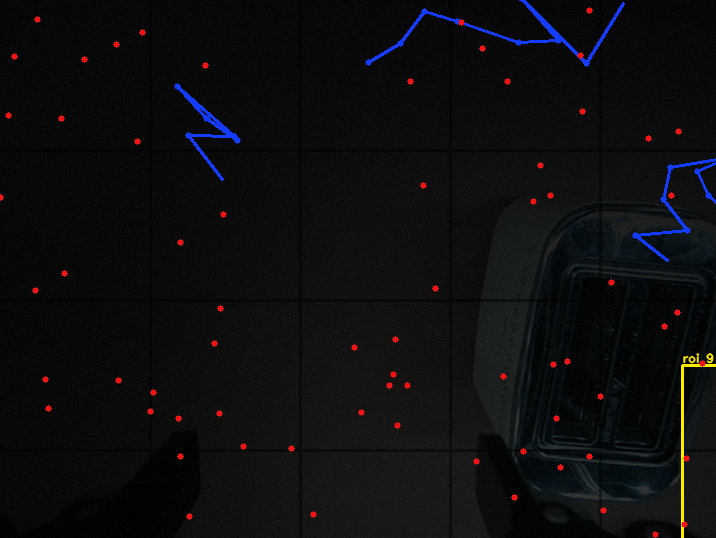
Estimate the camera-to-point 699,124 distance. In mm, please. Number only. 492
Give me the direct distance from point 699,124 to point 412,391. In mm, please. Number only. 434
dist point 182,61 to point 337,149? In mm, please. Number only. 186
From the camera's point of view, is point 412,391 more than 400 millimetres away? Yep.
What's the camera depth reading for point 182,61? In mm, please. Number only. 503
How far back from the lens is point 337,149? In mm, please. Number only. 513
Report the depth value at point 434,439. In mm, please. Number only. 576
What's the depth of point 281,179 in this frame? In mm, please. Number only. 522
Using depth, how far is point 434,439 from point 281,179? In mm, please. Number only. 360
